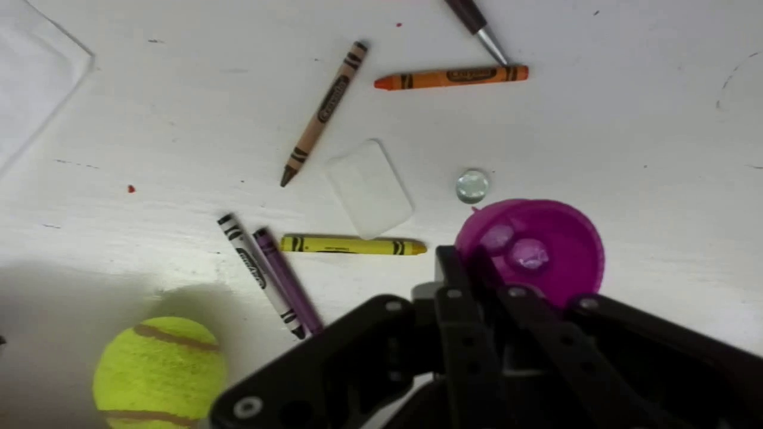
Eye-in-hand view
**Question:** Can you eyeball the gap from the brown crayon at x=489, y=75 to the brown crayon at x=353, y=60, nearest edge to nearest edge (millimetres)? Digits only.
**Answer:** 12

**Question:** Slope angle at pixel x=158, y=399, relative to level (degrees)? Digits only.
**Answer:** 19

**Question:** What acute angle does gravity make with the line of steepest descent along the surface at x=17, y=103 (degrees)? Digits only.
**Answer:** 88

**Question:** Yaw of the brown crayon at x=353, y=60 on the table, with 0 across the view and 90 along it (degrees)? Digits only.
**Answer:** 59

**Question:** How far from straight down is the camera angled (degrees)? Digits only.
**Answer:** 12

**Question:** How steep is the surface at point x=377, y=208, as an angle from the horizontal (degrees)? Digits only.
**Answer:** 0

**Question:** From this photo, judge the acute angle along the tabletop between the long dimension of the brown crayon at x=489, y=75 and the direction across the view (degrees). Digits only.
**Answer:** 4

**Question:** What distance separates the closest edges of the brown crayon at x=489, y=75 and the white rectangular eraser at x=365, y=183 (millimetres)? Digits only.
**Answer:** 30

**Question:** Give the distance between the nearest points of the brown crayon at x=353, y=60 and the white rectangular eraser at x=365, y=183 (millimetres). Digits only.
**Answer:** 13

